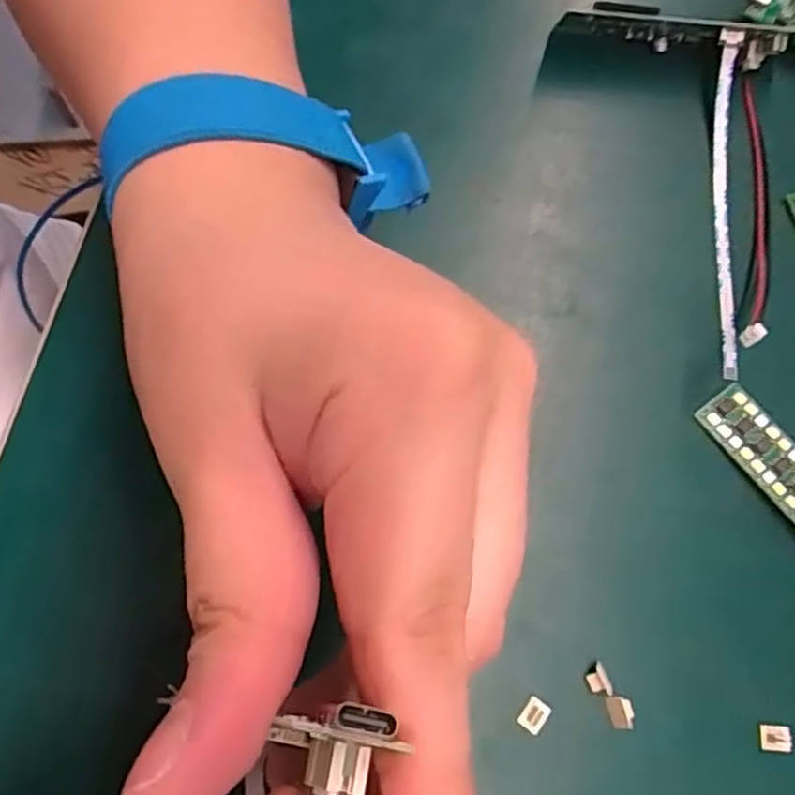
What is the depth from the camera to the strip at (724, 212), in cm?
23.2
